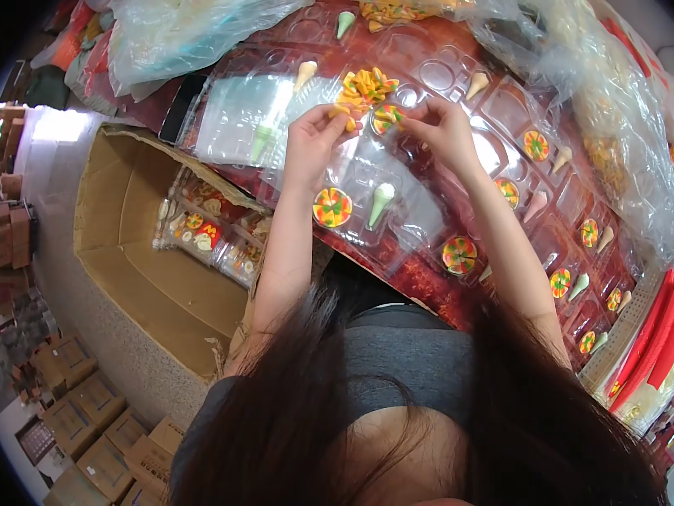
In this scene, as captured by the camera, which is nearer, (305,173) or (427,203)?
(305,173)

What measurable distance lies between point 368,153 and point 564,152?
0.363 meters

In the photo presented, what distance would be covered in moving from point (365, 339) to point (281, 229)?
169mm

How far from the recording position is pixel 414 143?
0.359m

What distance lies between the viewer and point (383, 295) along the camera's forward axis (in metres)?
0.442

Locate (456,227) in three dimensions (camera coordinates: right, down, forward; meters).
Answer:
(0.185, -0.042, 0.376)

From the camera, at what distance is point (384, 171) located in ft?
1.249

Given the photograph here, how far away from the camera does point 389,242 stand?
39.5cm

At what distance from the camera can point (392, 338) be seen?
23.9 cm

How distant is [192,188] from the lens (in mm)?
713

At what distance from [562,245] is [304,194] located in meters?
0.457

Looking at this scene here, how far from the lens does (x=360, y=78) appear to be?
338 mm

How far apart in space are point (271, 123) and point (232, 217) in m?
0.434

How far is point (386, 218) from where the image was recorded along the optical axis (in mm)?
391

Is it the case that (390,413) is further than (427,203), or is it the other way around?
(427,203)

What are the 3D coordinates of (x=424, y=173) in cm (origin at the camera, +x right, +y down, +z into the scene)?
(13.2, -12.3, 37.3)

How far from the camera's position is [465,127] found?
0.254m

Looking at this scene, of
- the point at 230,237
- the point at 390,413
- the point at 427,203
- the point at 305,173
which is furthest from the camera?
the point at 230,237

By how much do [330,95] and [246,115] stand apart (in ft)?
0.458

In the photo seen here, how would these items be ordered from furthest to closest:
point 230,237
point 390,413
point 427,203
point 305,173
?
point 230,237, point 427,203, point 305,173, point 390,413

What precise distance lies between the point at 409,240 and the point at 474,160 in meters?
0.166

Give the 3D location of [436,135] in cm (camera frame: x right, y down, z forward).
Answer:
(11.2, -13.7, 26.4)
